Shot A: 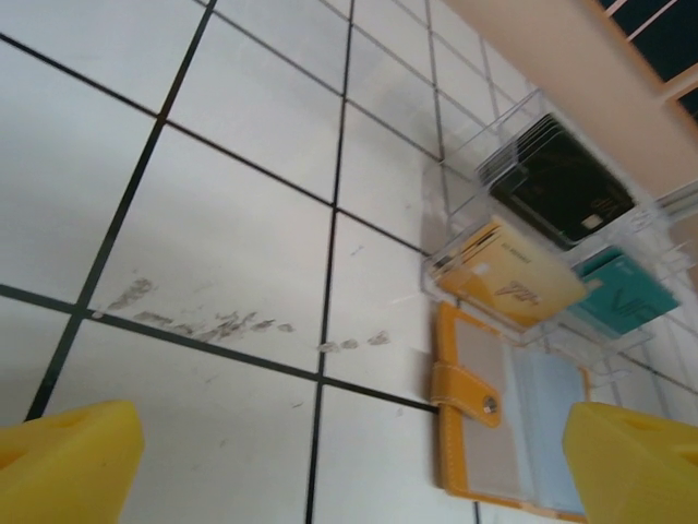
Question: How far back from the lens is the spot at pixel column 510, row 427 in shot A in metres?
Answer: 0.245

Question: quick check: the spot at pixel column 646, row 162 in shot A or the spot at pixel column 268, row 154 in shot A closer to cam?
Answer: spot at pixel column 268, row 154 in shot A

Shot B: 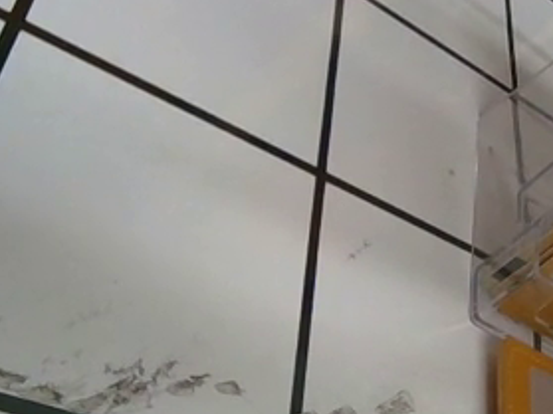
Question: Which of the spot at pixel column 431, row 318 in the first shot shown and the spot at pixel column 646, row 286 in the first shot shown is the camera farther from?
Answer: spot at pixel column 646, row 286 in the first shot shown

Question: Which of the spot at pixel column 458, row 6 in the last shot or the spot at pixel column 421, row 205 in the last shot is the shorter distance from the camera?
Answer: spot at pixel column 421, row 205 in the last shot

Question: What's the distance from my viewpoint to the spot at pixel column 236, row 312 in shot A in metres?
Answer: 0.182

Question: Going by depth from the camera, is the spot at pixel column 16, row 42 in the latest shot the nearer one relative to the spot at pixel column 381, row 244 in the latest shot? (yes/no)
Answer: Yes.

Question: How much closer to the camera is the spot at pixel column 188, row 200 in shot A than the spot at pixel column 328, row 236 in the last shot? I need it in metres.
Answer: 0.057

